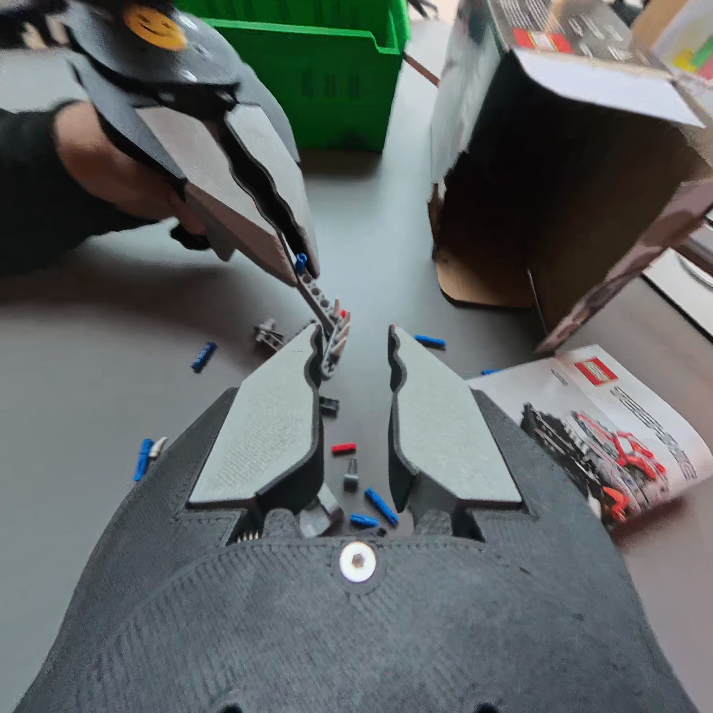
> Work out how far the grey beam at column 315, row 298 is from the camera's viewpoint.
15.4 centimetres
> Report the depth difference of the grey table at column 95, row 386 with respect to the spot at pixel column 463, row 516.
14.1 centimetres
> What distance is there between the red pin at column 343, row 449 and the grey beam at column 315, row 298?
9.6 centimetres
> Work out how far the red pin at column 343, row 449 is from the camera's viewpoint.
18.9 centimetres
